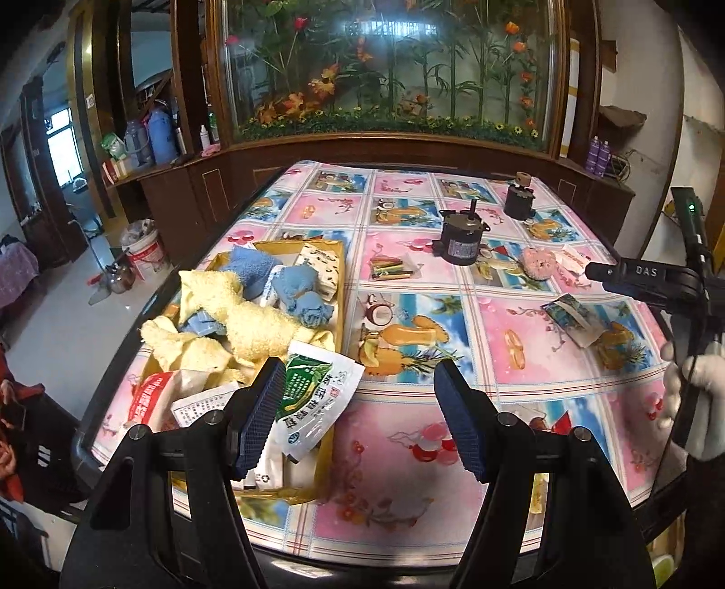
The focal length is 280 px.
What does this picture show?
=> It shows a wide-angle view of a table with a colourful patterned cover, holding a yellow box of cloths and packets and some scattered small items, with black gripper jaws in the foreground.
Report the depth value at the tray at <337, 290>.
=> 0.284 m
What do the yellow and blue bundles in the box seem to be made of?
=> They seem to be made of soft fabric.
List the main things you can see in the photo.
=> A patterned tablecloth, a yellow box, yellow and blue cloths, food-style packets, two black cylindrical objects, black grippers, a gloved hand, bottles and a glass panel with flowers.
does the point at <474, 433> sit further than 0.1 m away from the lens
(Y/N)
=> N
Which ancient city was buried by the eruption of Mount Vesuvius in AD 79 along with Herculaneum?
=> Pompeii was buried by that eruption.
